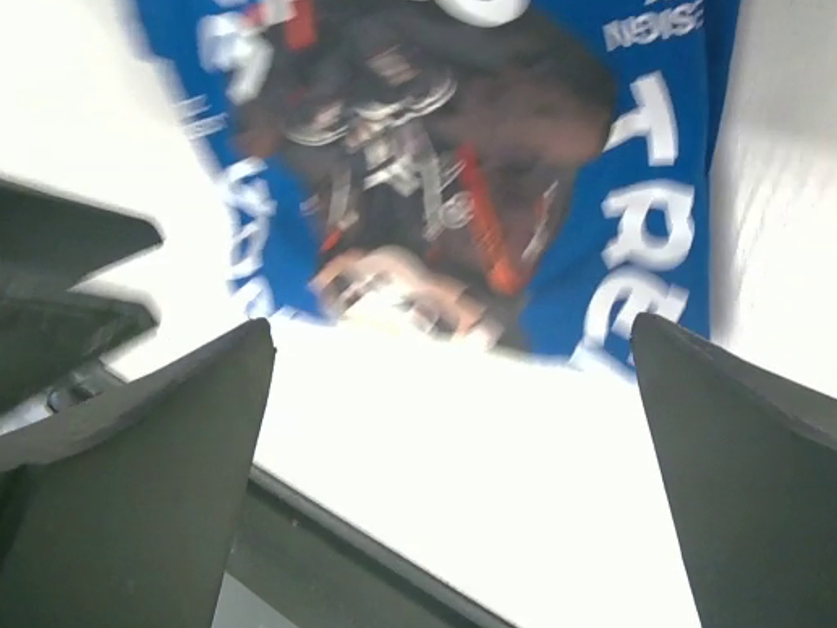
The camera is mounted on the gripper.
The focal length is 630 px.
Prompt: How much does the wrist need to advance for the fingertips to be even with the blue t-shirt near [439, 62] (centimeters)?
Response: Around 10.7 centimeters to go.

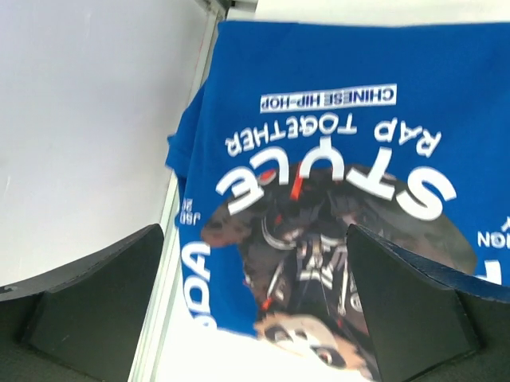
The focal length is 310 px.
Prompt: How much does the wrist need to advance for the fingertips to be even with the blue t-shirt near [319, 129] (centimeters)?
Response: Around 11.8 centimeters to go.

